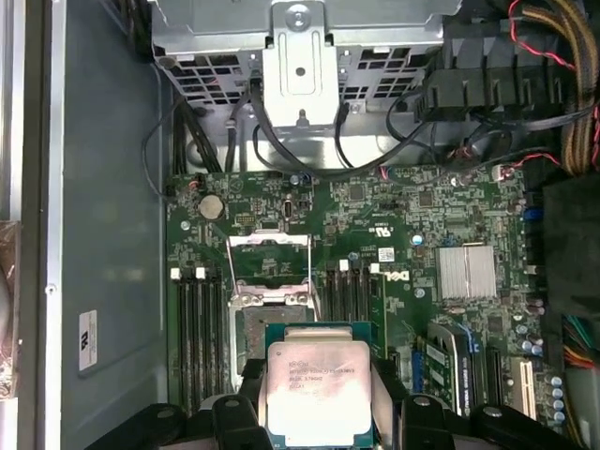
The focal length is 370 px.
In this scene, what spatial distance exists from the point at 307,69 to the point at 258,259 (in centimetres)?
15.3

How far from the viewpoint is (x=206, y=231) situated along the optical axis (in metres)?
0.315

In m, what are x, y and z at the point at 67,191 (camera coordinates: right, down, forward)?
(-0.109, -0.018, 0.174)

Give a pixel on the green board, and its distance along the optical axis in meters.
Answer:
[404,217], 0.313 meters

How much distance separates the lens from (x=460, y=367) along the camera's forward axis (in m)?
0.236

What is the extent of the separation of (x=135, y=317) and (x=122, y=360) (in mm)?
31

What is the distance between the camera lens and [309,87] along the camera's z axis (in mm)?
238

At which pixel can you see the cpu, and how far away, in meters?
(317, 384), 0.151 meters

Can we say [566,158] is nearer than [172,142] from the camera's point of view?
Yes

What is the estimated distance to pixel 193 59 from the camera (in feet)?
0.824

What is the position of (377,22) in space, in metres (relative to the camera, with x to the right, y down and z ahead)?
(0.052, -0.135, 0.242)

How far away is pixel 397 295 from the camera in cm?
30.8

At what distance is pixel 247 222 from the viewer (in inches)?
12.41

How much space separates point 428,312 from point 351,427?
0.583 feet

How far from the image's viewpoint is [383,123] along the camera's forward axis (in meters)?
0.333

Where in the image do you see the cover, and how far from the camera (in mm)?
(277, 237), 314 mm

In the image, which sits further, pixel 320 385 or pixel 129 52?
pixel 129 52

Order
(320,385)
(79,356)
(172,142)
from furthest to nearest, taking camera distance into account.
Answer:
(172,142) → (79,356) → (320,385)

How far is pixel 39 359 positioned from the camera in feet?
0.533

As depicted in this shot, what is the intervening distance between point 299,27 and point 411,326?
240mm
